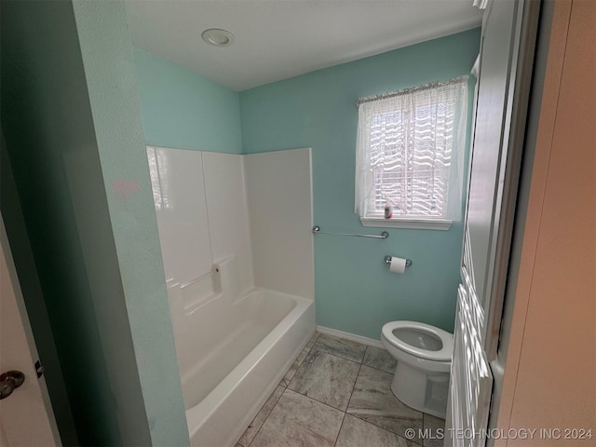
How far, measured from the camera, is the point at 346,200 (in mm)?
2045

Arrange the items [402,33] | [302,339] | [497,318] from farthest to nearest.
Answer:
[302,339]
[402,33]
[497,318]

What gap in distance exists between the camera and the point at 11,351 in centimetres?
69

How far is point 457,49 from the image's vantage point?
5.05 ft

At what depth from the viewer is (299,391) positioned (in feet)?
5.68

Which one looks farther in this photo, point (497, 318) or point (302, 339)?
point (302, 339)

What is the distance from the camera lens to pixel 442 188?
1679 millimetres

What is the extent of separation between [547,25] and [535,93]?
0.31ft

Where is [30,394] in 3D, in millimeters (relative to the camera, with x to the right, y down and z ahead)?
(-832, 531, 741)

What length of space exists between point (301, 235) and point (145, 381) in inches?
64.3

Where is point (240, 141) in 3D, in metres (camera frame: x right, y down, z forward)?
(-0.58, -0.83, 2.41)

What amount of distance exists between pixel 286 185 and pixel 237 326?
4.83ft

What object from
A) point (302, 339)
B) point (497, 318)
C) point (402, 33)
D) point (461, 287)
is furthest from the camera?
point (302, 339)

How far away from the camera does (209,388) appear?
70.2 inches

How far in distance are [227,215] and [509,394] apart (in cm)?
217

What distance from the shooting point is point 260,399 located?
1.62 meters

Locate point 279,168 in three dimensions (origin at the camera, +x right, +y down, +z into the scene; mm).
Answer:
(-171, -522, 2244)

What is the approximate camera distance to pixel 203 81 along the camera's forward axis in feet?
6.55

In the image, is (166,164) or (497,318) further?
(166,164)

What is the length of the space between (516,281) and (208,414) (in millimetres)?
1451

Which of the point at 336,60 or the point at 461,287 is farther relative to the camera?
the point at 336,60

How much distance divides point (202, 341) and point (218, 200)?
123cm

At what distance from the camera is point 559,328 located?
425mm
